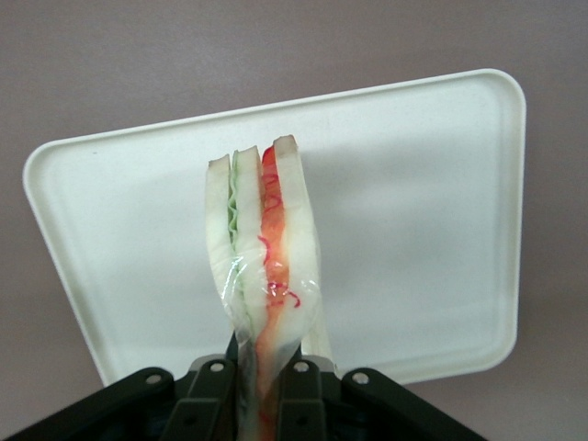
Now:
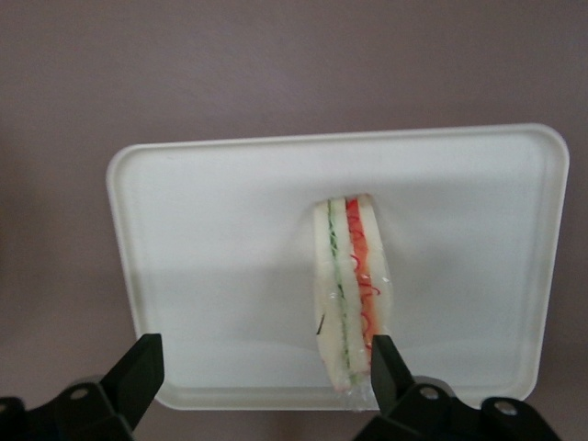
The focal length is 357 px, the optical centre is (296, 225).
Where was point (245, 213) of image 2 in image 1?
[190, 203]
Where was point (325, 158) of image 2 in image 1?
[268, 131]
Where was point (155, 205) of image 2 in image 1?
[87, 207]
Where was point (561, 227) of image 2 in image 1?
[525, 175]
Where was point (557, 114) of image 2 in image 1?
[508, 54]
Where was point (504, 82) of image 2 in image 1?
[450, 24]
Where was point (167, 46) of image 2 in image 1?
[66, 20]
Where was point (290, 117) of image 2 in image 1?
[223, 89]
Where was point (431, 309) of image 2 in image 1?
[403, 279]
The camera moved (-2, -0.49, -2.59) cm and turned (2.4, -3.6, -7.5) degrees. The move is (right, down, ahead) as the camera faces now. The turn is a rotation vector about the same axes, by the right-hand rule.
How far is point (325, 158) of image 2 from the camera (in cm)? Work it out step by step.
Same point in image 1: (268, 131)
Lens distortion: small
Corrected for the turn = (268, 131) rotated by (-2.4, 3.6, 7.5) degrees = (302, 146)
Shift in x = 302 − 325 = -23 px
Pixels from centre = 302 − 296 = 6 px
Depth = (focal length × move right − pixels from centre × move ahead) ÷ shift = (357 × (-2) − 6 × (-2.59)) ÷ (-23) = (-714 − (-15.54)) ÷ (-23) = -698.46 ÷ (-23) = 30.4 cm
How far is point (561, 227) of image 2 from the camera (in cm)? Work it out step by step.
Same point in image 1: (525, 175)
Lens distortion: small
Corrected for the turn = (525, 175) rotated by (-2.4, 3.6, 7.5) degrees = (561, 221)
Shift in y = 221 − 227 = -6 px, too small to triangulate
Estimated depth ≈ 30.2 cm
